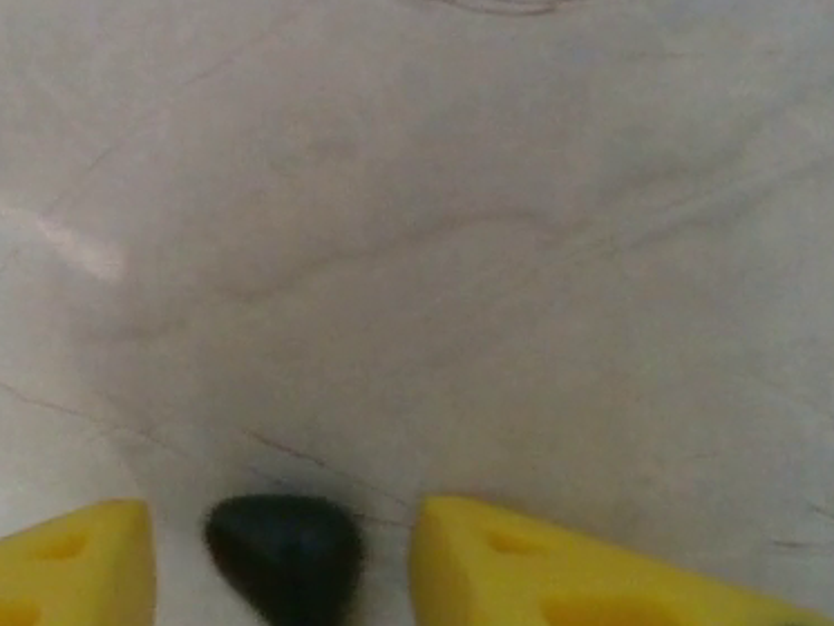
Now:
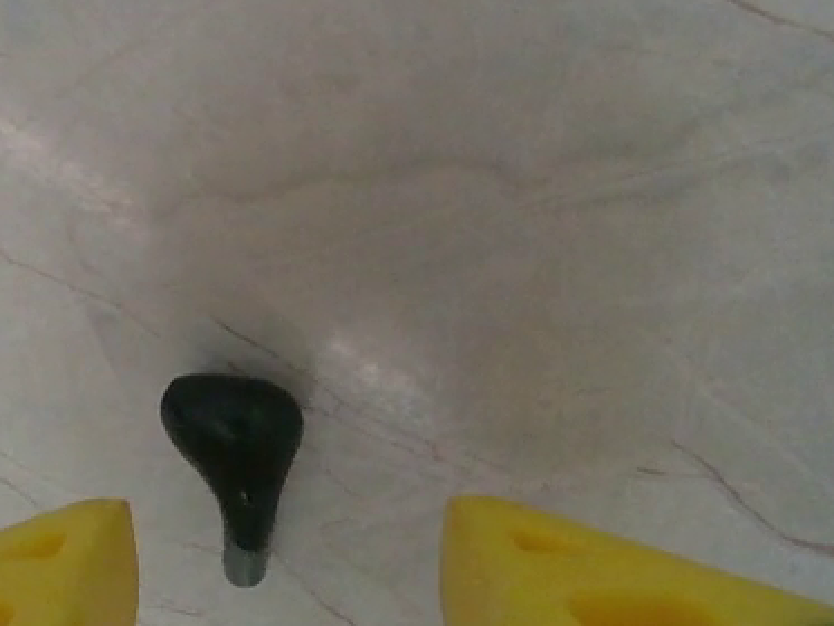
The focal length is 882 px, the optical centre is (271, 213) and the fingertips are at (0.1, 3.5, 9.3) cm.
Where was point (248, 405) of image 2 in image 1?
[296, 522]
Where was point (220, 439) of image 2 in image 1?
[271, 564]
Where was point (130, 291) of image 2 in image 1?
[154, 416]
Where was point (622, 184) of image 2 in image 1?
[680, 211]
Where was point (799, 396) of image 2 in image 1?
out of view
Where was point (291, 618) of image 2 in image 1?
out of view
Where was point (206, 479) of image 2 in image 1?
[267, 619]
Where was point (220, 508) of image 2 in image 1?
out of view
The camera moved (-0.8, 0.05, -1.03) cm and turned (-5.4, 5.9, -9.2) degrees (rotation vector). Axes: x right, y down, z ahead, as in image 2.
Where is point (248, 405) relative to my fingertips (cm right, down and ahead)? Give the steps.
In image 1: (296, 522)
Lens distortion: small
Without the rotation = (296, 522) rotated by (5.4, -5.9, 9.2) degrees = (164, 426)
Disparity in x = 164 - 248 = -84 px
Pixels from centre = 164 - 271 = -107 px
Depth = (focal length * move right - pixels from centre * move ahead) / disparity = (882 * (-0.8) - (-107) * (-1.03)) / (-84) = (-705.6 - 110.21) / (-84) = -815.81 / (-84) = 9.7 cm
Right of the camera = (x - centre x) * depth / focal length = (248 - 271) * 9.7 / 882 = -0.3 cm
Down from the camera = (y - centre y) * depth / focal length = (405 - 213) * 9.7 / 882 = 2.1 cm
Offset = (right, down, depth) - fingertips = (-0.3, 2.1, 9.7) - (0.1, 3.5, 9.3) = (-0.4, -1.4, 0.4) cm
If I closed now, would that point be between the fingertips? maybe
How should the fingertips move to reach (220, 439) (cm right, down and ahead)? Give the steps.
In image 1: (271, 564)
Lens distortion: small
Without the rotation = (271, 564) rotated by (5.4, -5.9, 9.2) degrees = (133, 462)
Disparity in x = 133 - 220 = -87 px
Pixels from centre = 133 - 271 = -138 px
Depth = (focal length * move right - pixels from centre * move ahead) / disparity = (882 * (-0.8) - (-138) * (-1.03)) / (-87) = (-705.6 - 142.14) / (-87) = -847.74 / (-87) = 9.7 cm
Right of the camera = (x - centre x) * depth / focal length = (220 - 271) * 9.7 / 882 = -0.6 cm
Down from the camera = (y - centre y) * depth / focal length = (439 - 213) * 9.7 / 882 = 2.5 cm
Offset = (right, down, depth) - fingertips = (-0.6, 2.5, 9.7) - (0.1, 3.5, 9.3) = (-0.7, -1.0, 0.4) cm
If I closed now, would that point be between the fingertips? maybe
